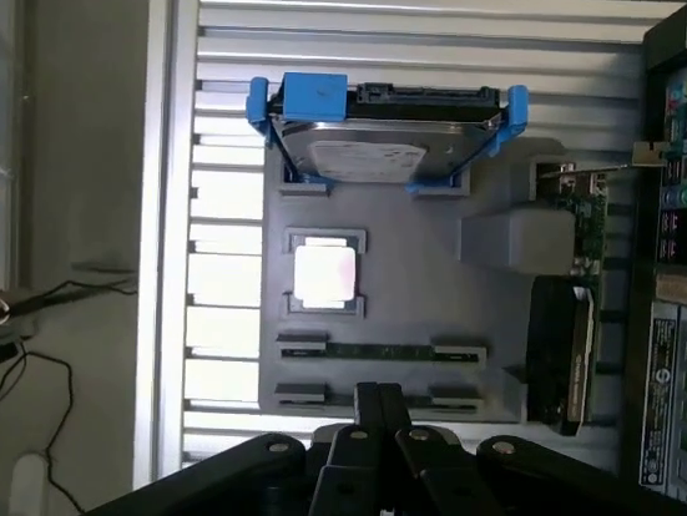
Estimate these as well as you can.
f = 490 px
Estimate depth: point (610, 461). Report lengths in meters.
0.364m.

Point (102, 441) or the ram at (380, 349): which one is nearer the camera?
The ram at (380, 349).

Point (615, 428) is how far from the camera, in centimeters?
36.3cm.

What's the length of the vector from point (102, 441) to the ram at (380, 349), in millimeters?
1135mm.

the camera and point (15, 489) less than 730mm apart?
No.

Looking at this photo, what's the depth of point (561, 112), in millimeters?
358mm.

